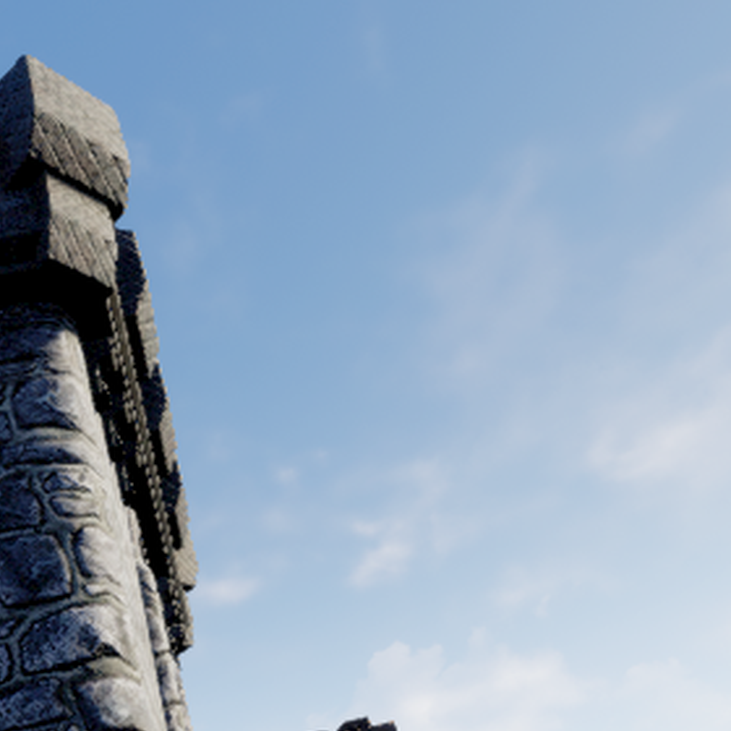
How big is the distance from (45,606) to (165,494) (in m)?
8.86

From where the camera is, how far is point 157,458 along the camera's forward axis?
1368cm

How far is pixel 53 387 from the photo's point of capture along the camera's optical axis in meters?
8.15

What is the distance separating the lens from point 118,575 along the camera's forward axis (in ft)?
23.4

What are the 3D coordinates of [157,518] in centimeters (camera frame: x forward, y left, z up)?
(1274, 330, -241)

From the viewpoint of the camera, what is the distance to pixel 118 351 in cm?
993

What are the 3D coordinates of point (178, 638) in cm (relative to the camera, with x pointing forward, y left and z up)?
(1535, 361, -530)

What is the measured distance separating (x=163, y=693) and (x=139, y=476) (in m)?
3.63

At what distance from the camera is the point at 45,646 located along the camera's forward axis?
6.25 m

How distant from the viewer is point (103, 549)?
707cm

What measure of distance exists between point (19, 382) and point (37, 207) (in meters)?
2.15

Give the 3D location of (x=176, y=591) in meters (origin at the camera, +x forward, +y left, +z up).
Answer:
(14.74, 3.50, -4.18)

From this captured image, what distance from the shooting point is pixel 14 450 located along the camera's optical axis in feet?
24.7

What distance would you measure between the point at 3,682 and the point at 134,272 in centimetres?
700

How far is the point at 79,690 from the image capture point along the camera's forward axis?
6029 mm

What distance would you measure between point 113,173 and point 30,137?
112 centimetres

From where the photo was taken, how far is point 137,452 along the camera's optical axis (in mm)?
11000
